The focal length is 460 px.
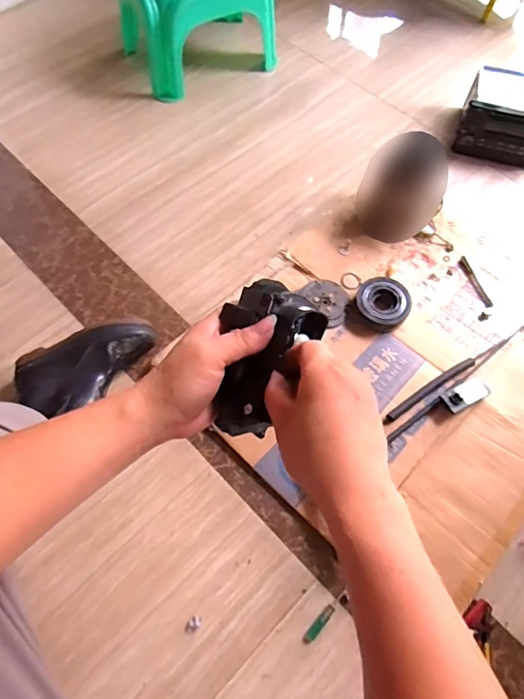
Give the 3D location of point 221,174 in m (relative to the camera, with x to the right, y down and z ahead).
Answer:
(-0.096, -0.417, 1.103)

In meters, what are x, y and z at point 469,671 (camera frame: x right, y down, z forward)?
(0.108, 0.168, 0.241)

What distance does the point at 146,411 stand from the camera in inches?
13.39

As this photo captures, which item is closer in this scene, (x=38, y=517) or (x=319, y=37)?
(x=38, y=517)

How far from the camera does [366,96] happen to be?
4.139 feet

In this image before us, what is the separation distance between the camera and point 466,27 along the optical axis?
4.770 feet

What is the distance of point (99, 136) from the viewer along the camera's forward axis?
117.0 cm

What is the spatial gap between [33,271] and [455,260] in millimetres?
884

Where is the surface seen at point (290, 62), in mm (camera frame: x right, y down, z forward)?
(83, -827, 1337)

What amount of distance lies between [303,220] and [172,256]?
30.1cm

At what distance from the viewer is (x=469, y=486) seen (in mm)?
744

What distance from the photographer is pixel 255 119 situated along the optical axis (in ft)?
4.01

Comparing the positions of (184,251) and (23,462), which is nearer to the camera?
(23,462)

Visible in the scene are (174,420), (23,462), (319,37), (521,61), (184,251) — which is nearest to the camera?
(23,462)

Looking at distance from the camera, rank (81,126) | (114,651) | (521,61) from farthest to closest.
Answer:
(521,61) > (81,126) > (114,651)

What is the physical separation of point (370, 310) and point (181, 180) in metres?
0.56

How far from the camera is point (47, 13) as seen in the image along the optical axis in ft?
5.05

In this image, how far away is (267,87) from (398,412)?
989 millimetres

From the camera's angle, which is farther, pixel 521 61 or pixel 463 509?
pixel 521 61

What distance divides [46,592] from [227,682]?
296 mm

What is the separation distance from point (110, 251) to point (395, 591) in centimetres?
91.7

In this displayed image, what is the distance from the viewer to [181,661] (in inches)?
25.98

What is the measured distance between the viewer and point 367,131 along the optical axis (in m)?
1.20
